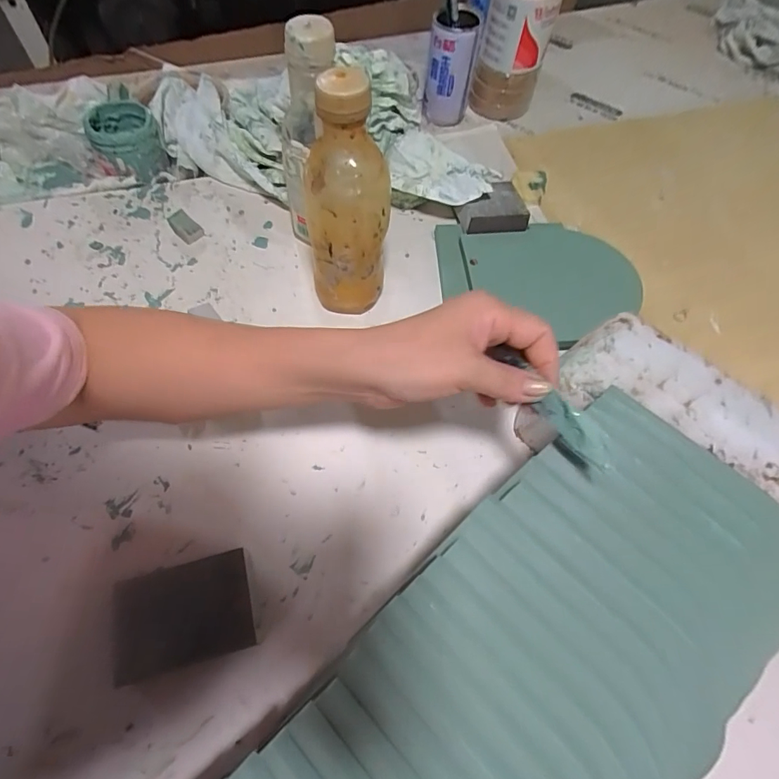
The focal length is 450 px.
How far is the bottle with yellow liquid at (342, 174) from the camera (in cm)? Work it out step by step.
Opposite edges: (347, 66), (347, 313)
Actual span ≈ 22.0 cm
Span in pixels = 313 − 66 = 247 px
Distance = focal length × actual span / span in pixels = 450 × 22.0 / 247 = 40.1 cm
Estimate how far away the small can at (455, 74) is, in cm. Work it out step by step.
Opposite edges: (460, 5), (440, 127)
Actual span ≈ 17.0 cm
Span in pixels = √((460 − 440)² + (127 − 5)²) = 124 px
Distance = focal length × actual span / span in pixels = 450 × 17.0 / 124 = 61.7 cm
